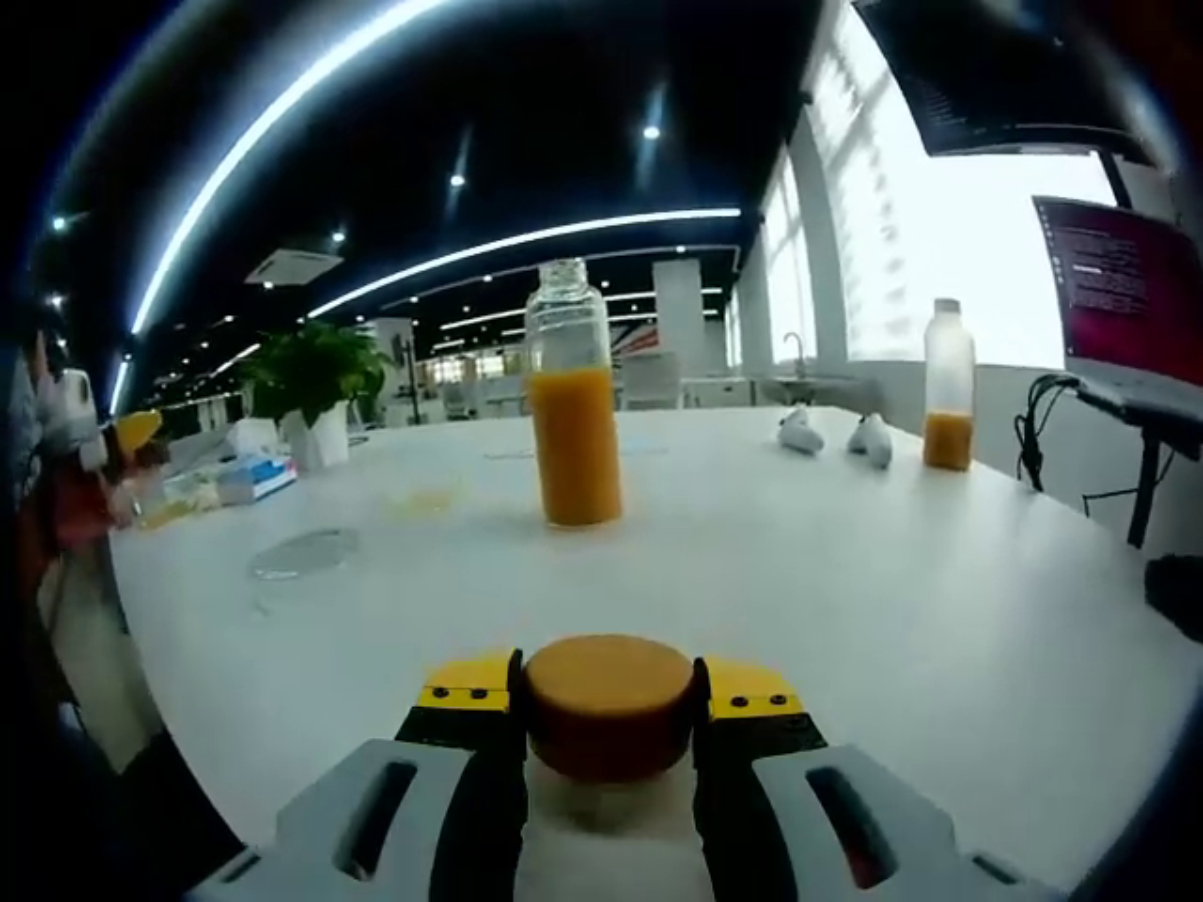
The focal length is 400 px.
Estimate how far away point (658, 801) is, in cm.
9.1
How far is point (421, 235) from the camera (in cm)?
346.9
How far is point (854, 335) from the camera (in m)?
1.706
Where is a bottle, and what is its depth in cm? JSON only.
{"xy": [570, 380], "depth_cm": 28.4}
